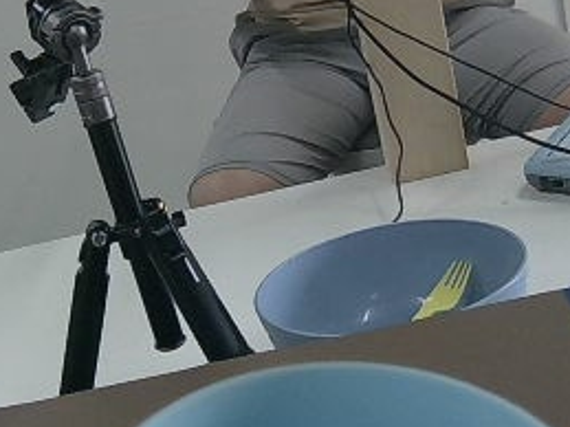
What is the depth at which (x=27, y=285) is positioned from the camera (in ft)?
3.858

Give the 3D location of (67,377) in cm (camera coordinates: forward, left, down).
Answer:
(69.7, 15.0, 11.3)

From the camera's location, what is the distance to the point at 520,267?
2.273ft

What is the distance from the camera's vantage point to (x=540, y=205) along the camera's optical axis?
1040 millimetres

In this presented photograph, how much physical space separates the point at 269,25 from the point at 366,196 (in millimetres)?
514

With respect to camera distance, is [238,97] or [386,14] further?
[238,97]

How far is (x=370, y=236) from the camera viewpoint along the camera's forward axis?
81.4 centimetres

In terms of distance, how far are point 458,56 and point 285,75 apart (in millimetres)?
253

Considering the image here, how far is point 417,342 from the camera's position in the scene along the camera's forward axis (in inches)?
23.76

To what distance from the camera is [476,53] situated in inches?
57.80

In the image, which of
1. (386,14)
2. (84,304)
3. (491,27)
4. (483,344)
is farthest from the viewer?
(491,27)

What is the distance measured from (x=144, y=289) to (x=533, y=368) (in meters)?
0.279

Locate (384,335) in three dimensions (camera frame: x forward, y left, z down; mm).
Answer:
(622, -60, 74)

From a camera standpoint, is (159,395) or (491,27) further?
(491,27)

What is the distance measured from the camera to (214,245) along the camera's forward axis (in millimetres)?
1156

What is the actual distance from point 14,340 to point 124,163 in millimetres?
421

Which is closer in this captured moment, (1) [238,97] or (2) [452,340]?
(2) [452,340]

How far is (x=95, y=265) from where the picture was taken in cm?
68.4

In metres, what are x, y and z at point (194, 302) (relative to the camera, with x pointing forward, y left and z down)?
(0.679, 0.060, 0.059)

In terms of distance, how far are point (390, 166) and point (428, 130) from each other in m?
0.066

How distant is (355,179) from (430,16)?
0.222m

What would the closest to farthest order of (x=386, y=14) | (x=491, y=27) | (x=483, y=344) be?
(x=483, y=344) < (x=386, y=14) < (x=491, y=27)

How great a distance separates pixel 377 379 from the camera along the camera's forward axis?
0.192m
